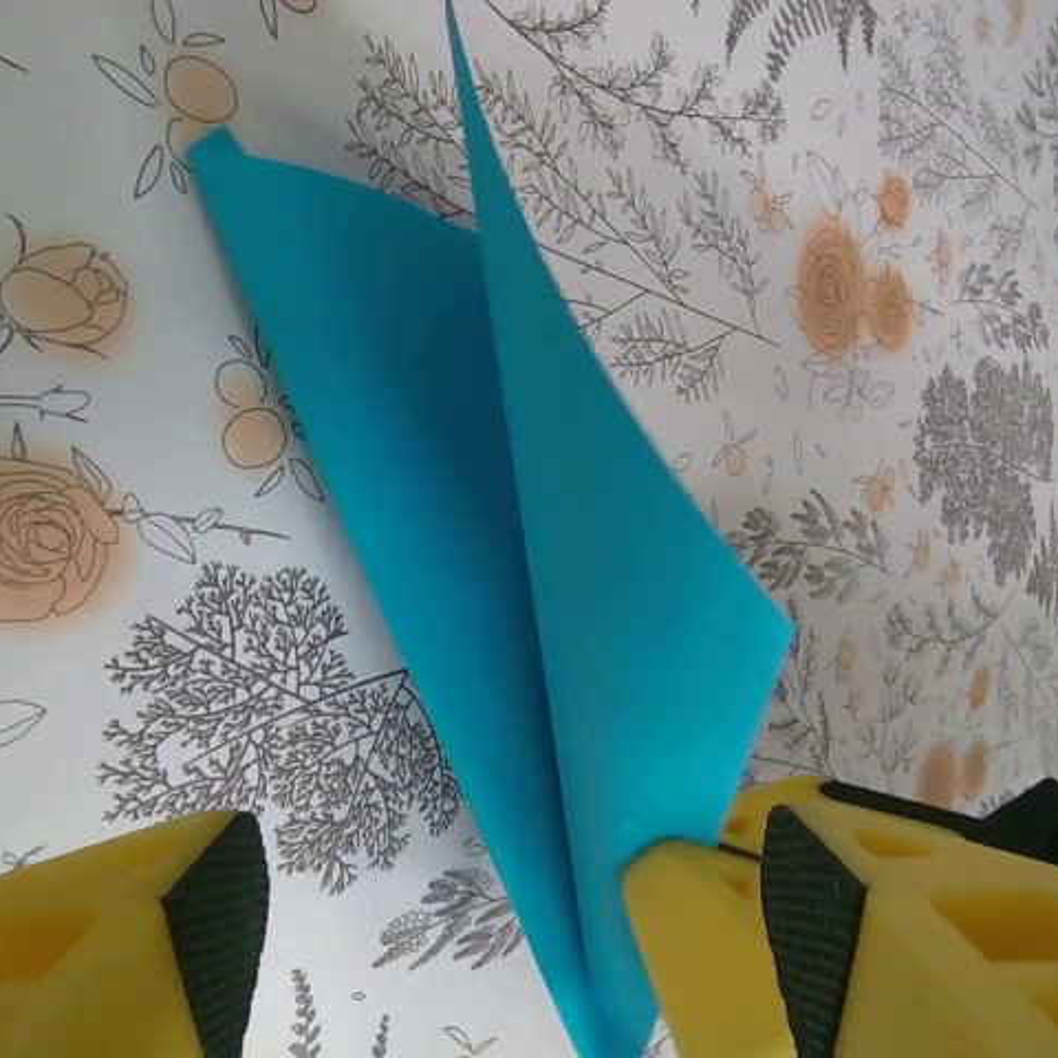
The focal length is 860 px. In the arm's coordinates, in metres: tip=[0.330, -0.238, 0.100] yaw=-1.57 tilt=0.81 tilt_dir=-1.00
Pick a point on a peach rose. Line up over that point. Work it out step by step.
Peach rose: at (16, 538)
Going straight down, the gripper lands at: (205, 704)
Offset right in the picture ≈ -0.030 m
Offset up in the picture ≈ 0.032 m
Picture right, in the arm's axes = (cos(yaw), sin(yaw)) = (cos(-1.57), sin(-1.57)) = (0.001, -1.000)
Picture up, in the arm's axes = (-sin(yaw), cos(yaw)) = (1.000, 0.001)
Move = offset right * picture right + offset up * picture up = -0.030 * (0.001, -1.000) + 0.032 * (1.000, 0.001) = (0.032, 0.030) m
Goal = tip + move = (0.330, -0.238) + (0.032, 0.030) = (0.362, -0.208) m
Length of the move = sqrt(0.032^2 + 0.030^2) = 0.044 m
Lined up to begin with (within 0.02 m)? 0.044 >= 0.02, so no
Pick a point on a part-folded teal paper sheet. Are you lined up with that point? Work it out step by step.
Part-folded teal paper sheet: at (594, 682)
Going straight down, the gripper lands at: (205, 704)
Offset right in the picture ≈ 0.036 m
Offset up in the picture ≈ 0.008 m
Picture right, in the arm's axes = (cos(yaw), sin(yaw)) = (cos(-1.57), sin(-1.57)) = (0.001, -1.000)
Picture up, in the arm's axes = (-sin(yaw), cos(yaw)) = (1.000, 0.001)
Move = offset right * picture right + offset up * picture up = 0.036 * (0.001, -1.000) + 0.008 * (1.000, 0.001) = (0.008, -0.036) m
Goal = tip + move = (0.330, -0.238) + (0.008, -0.036) = (0.338, -0.274) m
Length of the move = sqrt(0.008^2 + (-0.036)^2) = 0.037 m
Lined up (within 0.02 m)? 0.037 >= 0.02, so no
